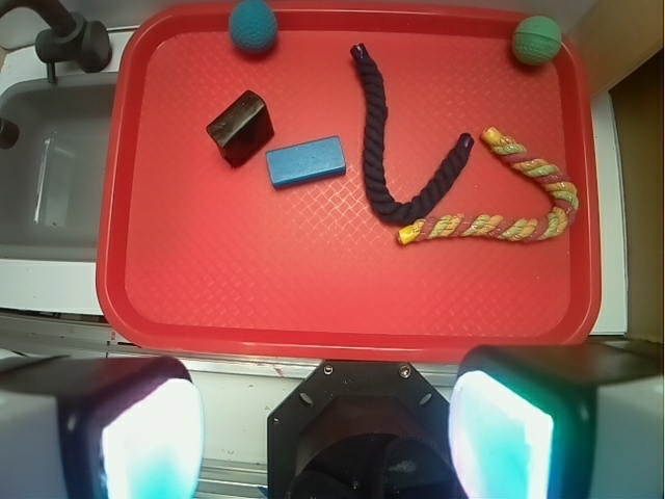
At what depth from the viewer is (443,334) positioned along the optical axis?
27.9 cm

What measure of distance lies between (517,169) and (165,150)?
0.30 metres

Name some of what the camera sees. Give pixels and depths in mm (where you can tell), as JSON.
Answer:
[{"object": "navy rope", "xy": [374, 156]}, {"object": "blue block", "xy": [307, 160], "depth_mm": 284}, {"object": "multicoloured rope", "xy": [527, 229]}, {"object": "green ball", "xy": [537, 40], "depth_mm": 268}, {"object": "tray", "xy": [313, 282], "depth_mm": 287}, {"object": "black box", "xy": [240, 127], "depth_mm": 260}]

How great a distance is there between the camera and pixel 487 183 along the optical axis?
0.932 ft

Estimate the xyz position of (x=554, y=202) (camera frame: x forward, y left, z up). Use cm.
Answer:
(28.0, -20.2, 4.4)

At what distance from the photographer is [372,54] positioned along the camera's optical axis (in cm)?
30.1

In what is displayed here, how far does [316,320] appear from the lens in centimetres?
28.4

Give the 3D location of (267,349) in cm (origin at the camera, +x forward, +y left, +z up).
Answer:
(27.2, 3.8, -7.6)

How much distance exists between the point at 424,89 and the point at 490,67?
2.65 inches

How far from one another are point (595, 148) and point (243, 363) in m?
0.37

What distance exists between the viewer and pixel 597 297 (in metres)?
0.26

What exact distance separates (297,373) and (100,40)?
0.36 metres

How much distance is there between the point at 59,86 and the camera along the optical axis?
1.069 ft

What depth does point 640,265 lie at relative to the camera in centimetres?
27.1

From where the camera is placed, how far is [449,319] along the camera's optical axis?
0.28 m
